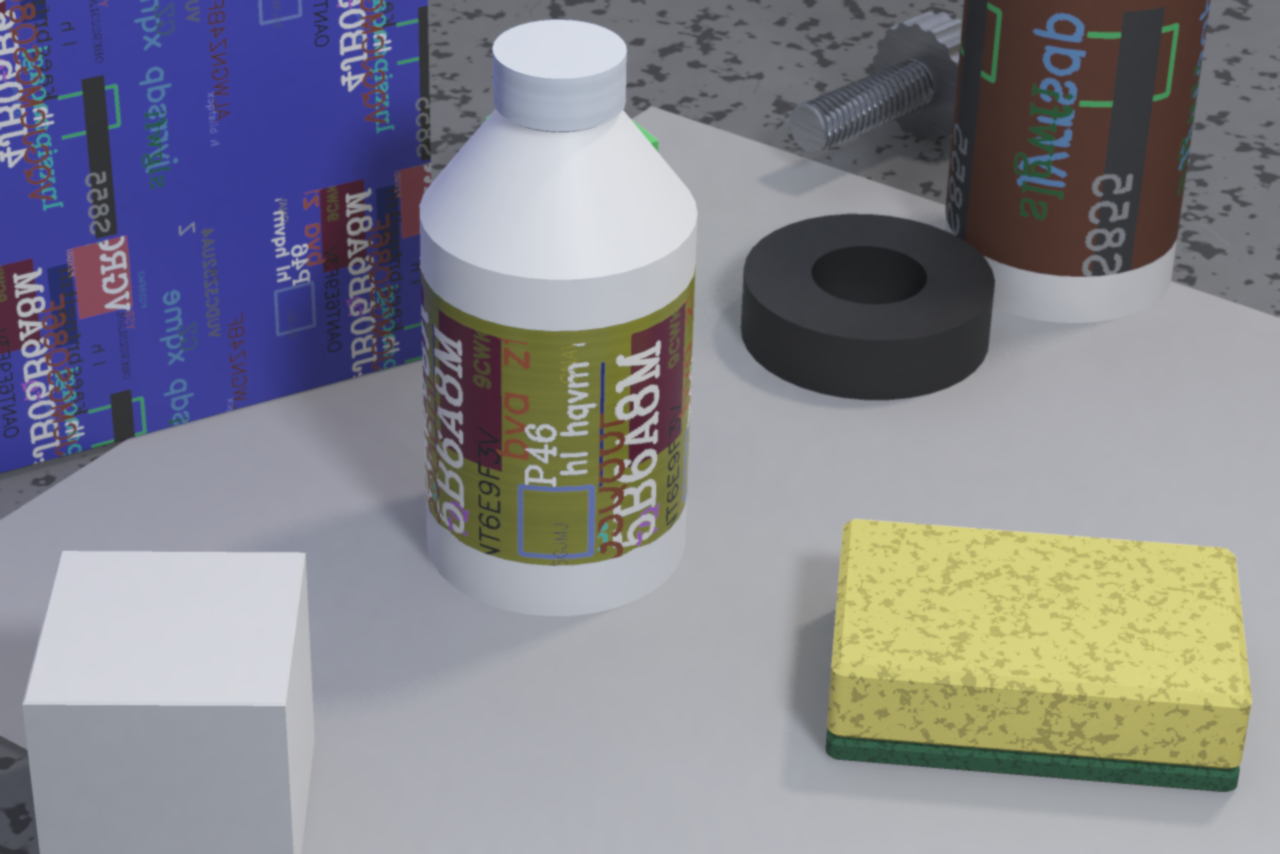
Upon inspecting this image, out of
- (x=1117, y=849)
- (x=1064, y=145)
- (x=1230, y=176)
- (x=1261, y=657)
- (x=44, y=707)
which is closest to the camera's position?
(x=44, y=707)

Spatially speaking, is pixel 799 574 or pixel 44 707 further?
pixel 799 574

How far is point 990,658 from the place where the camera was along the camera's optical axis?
0.651 m

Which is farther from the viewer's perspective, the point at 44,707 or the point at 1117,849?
the point at 1117,849

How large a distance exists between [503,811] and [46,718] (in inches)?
4.23

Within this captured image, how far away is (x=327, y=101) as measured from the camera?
0.744m

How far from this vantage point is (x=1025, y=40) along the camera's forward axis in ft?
2.575

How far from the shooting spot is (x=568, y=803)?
0.648m

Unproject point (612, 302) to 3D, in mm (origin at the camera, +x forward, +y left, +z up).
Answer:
(661, 6, 28)

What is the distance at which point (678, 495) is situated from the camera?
2.330 ft

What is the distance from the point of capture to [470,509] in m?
0.697

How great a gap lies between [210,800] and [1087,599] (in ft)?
0.674

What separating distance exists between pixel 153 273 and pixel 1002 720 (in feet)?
0.811

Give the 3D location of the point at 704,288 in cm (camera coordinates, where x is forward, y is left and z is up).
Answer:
(83.7, -1.8, 4.0)

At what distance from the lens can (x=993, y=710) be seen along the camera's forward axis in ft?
2.129

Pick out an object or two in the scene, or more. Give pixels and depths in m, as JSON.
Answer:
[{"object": "block", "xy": [172, 704], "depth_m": 0.591}, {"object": "bolt", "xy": [893, 90], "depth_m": 0.891}]

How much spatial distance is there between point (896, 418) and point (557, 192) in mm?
162

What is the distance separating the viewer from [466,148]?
673mm
